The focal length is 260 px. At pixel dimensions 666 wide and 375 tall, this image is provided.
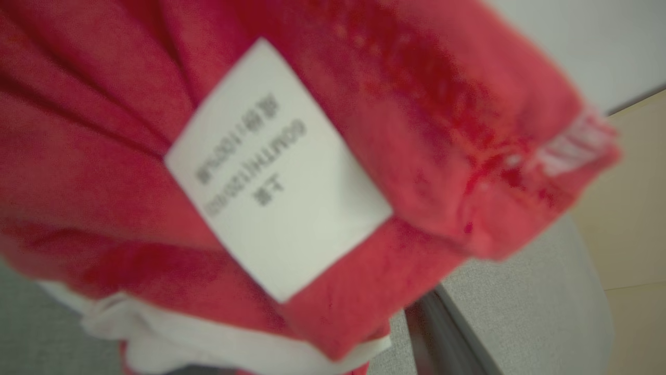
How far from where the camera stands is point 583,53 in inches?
19.72

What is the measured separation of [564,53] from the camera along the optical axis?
1.634 feet

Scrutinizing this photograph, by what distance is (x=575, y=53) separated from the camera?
1.645 ft
